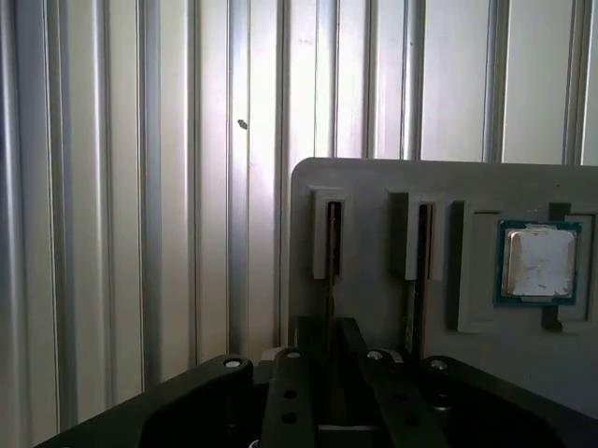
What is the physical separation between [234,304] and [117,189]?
0.244 ft

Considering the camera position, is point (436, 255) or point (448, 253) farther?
point (448, 253)

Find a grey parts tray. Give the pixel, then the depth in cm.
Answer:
[374, 182], 16.3 cm

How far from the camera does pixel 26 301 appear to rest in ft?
0.550

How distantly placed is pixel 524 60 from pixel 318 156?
10.6 centimetres

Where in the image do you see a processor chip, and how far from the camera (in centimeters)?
(538,261), 15.8 centimeters

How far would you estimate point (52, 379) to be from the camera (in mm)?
170

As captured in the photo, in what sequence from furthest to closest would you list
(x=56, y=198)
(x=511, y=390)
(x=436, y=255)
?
1. (x=56, y=198)
2. (x=436, y=255)
3. (x=511, y=390)

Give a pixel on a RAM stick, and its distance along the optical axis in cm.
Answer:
(330, 279), 15.0 cm

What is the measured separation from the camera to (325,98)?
0.550ft

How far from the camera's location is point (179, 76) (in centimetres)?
16.4

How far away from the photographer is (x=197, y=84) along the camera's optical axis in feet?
0.541

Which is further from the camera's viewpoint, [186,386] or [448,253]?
[448,253]

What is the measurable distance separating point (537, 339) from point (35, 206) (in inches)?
9.44

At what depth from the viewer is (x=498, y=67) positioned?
0.170m

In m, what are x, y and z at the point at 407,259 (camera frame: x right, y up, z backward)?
(0.042, -0.012, -0.144)

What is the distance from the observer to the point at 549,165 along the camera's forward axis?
0.551 ft

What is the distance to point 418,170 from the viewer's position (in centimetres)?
16.4

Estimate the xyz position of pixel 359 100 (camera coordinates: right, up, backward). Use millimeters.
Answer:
(27, 59, -168)

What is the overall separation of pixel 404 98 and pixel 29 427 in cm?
23.3

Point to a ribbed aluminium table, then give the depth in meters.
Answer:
(121, 187), 0.166 meters
